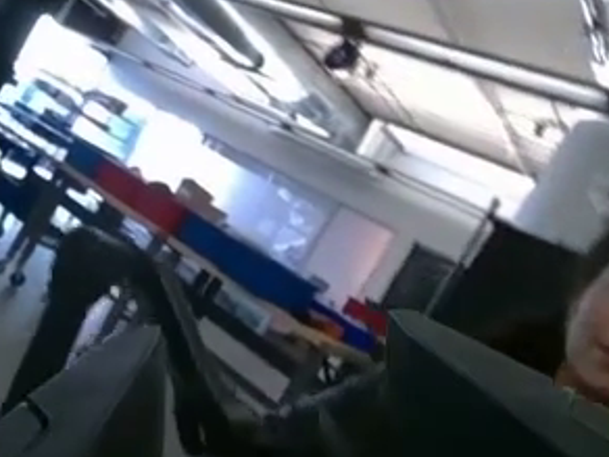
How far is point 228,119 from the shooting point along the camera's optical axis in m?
5.062

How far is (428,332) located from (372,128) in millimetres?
5027

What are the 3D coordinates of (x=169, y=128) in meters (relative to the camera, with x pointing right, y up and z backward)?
(-0.999, 0.739, -4.904)

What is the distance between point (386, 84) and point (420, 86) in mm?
244

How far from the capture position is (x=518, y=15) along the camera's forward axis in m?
3.917

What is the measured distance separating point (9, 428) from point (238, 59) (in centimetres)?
516.0

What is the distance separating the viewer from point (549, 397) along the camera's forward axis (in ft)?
0.256

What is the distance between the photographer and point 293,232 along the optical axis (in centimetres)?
473.0

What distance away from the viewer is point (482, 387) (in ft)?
0.265

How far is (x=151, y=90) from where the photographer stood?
195.33 inches

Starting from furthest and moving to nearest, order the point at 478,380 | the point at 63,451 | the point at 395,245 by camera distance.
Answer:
the point at 395,245 > the point at 478,380 > the point at 63,451

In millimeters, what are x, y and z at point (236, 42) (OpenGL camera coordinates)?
(-518, 1395, -5040)

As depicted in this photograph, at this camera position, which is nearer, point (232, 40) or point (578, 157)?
point (578, 157)

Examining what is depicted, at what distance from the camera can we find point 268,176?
4847 millimetres

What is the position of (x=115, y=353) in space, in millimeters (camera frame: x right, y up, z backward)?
(-25, -17, -87)

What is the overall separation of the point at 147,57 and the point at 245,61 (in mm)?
738

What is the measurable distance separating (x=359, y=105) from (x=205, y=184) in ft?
4.258

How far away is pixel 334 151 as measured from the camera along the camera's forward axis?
4.993 meters

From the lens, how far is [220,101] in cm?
507.1

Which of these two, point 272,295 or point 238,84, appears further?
point 238,84

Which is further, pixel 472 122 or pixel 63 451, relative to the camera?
pixel 472 122

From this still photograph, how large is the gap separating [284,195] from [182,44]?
1.393 meters

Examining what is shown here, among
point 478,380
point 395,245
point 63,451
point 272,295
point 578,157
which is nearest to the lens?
point 63,451
